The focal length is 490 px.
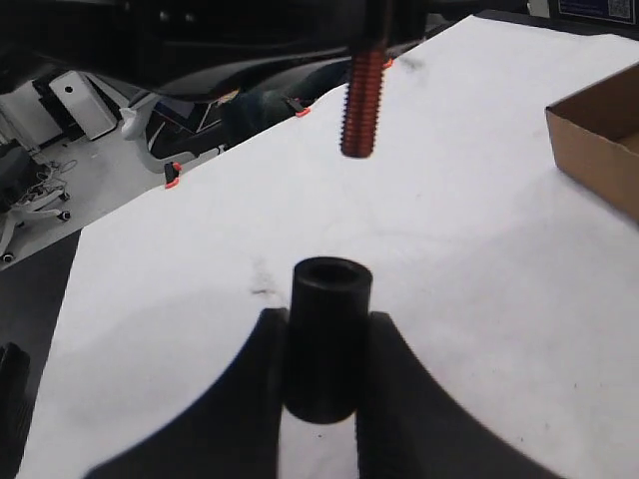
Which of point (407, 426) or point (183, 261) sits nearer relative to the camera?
point (407, 426)

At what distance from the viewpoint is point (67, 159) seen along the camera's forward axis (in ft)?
13.01

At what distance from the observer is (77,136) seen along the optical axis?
13.881ft

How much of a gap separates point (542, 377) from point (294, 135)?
434mm

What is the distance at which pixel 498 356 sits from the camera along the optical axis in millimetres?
255

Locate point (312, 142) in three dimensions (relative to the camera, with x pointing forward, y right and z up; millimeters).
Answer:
(565, -16, 88)

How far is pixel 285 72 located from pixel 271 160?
0.42 meters

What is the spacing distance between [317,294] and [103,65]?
94 millimetres

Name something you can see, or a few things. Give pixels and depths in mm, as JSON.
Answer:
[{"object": "sleeve", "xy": [329, 334], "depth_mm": 103}]

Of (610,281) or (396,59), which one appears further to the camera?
(396,59)

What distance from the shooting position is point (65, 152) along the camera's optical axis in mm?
4178

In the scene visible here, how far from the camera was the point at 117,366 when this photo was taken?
0.39 m

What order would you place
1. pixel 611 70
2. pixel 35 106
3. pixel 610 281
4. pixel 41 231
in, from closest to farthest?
1. pixel 610 281
2. pixel 611 70
3. pixel 41 231
4. pixel 35 106

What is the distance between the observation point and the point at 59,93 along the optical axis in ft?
12.44

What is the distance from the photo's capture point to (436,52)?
24.00 inches

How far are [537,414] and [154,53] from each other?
21.6 cm

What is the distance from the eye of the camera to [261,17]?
12.1 centimetres

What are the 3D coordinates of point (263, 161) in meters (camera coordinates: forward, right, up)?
(0.583, -0.075, 0.068)
